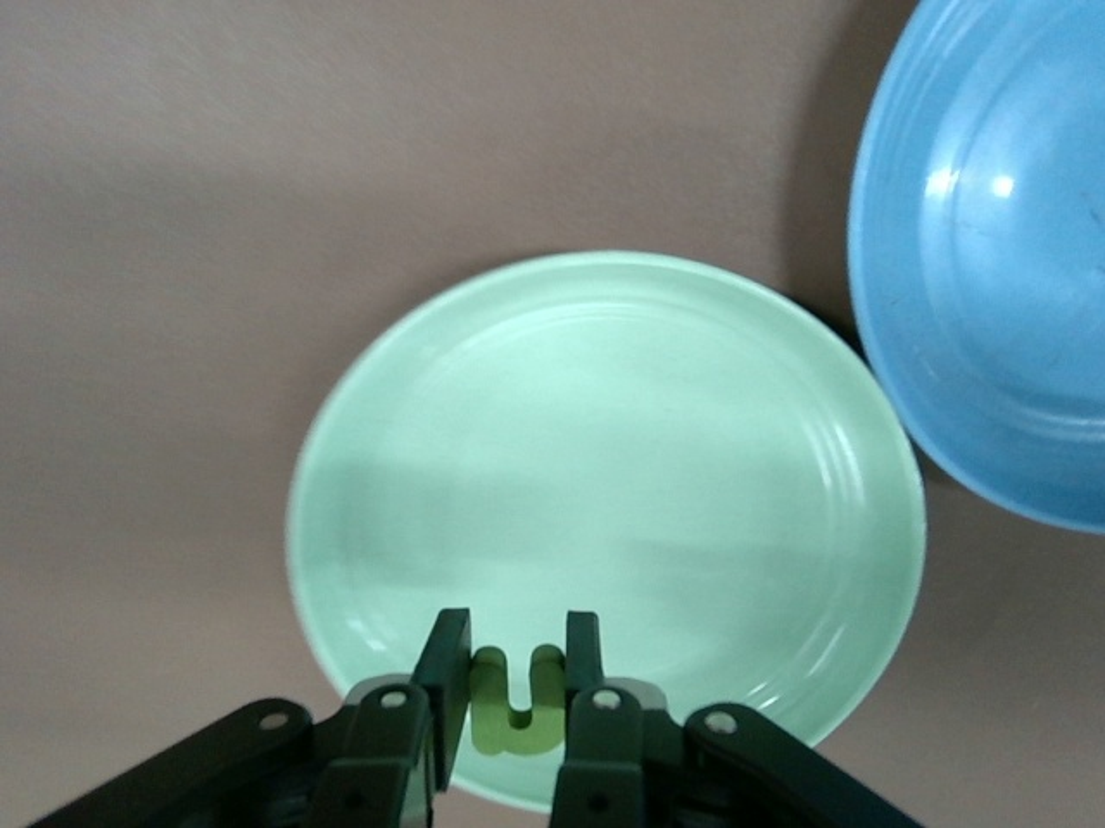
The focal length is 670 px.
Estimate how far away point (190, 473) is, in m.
0.234
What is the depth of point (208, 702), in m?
0.264
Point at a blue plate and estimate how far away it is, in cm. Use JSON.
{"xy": [976, 223], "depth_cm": 19.8}
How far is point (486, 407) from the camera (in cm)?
21.9
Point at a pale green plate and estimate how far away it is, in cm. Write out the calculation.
Position in the image: (631, 439)
Endpoints: (302, 452), (922, 519)
Apparent size = √((922 - 302)² + (519 - 452)²) = 624 px
Actual size ≈ 18.8 cm
Distance = focal length × actual size / apparent size = 670 × 18.8 / 624 = 20.2 cm
